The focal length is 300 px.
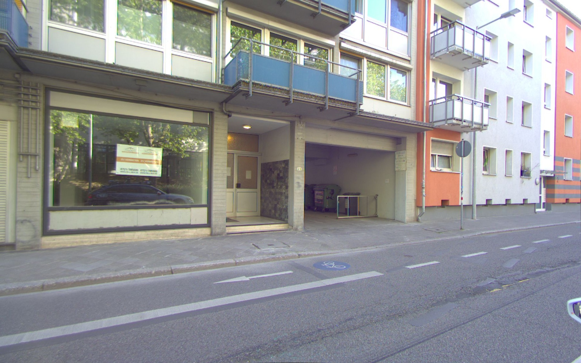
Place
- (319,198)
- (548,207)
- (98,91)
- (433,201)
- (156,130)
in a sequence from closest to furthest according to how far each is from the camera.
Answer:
(98,91) → (156,130) → (433,201) → (319,198) → (548,207)

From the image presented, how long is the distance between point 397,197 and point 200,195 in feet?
26.1

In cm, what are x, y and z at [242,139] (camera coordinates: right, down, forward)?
(-179, -152, 1127)

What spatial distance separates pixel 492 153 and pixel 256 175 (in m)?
12.3

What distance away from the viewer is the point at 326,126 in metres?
10.8

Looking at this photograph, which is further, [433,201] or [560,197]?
[560,197]

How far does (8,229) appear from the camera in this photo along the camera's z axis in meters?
6.16

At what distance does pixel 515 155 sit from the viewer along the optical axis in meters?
16.3

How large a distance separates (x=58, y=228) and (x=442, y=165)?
1449cm

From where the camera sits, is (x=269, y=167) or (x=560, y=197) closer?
(x=269, y=167)

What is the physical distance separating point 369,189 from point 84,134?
504 inches

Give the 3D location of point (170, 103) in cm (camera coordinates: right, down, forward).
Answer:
(-307, -192, 771)

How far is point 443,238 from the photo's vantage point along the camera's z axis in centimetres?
901

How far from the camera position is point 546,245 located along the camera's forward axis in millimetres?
7967

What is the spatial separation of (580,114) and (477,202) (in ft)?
45.6

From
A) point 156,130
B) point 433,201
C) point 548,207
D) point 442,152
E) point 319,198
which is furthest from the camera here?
point 548,207

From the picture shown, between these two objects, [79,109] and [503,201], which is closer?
[79,109]

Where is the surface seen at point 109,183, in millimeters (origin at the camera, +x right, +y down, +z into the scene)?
(-11449, 119, 18982)

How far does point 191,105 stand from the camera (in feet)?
26.2

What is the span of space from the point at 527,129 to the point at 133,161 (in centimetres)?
2015

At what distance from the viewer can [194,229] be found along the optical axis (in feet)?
26.2

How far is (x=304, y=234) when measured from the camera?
8.60 m

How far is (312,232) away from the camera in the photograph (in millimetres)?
8975
